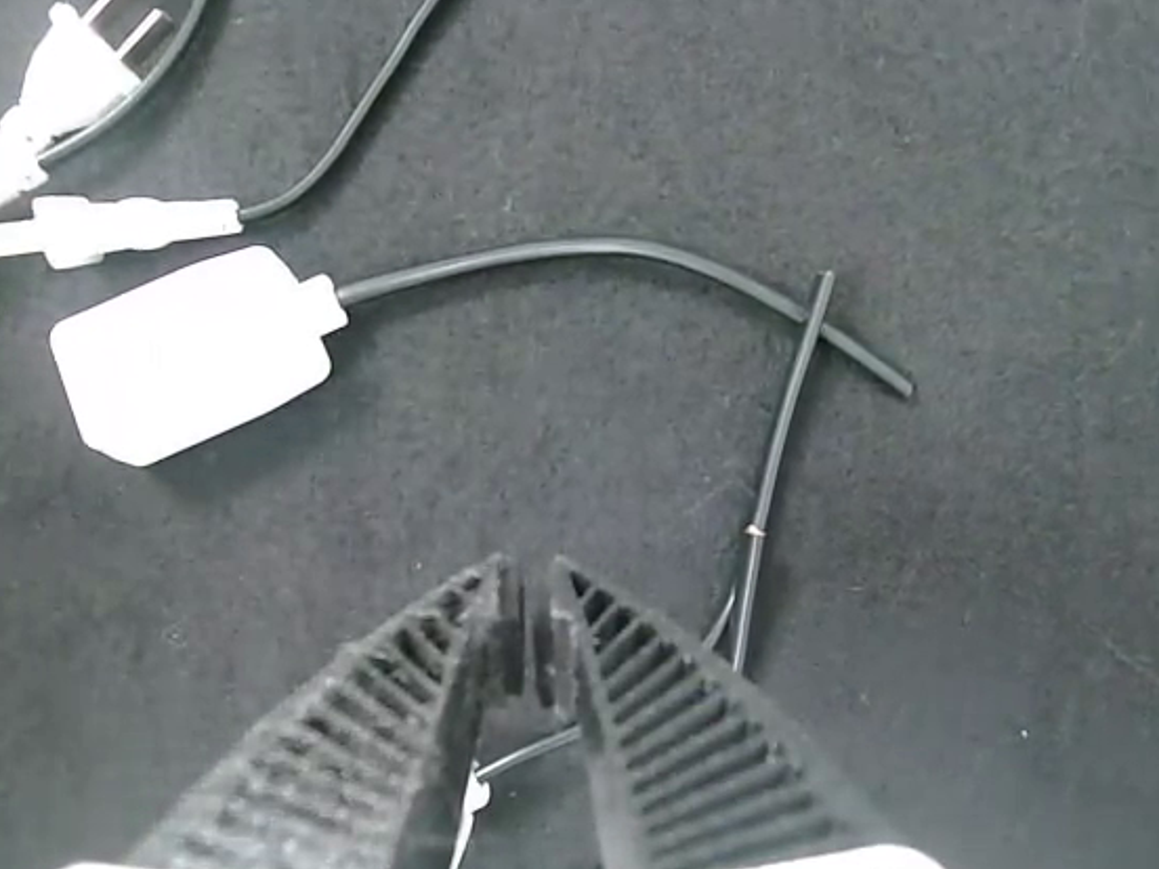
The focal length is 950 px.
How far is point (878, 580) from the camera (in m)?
0.190
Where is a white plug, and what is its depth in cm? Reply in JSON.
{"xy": [202, 351], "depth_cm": 19.2}
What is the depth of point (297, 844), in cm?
8.5
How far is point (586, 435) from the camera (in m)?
0.199
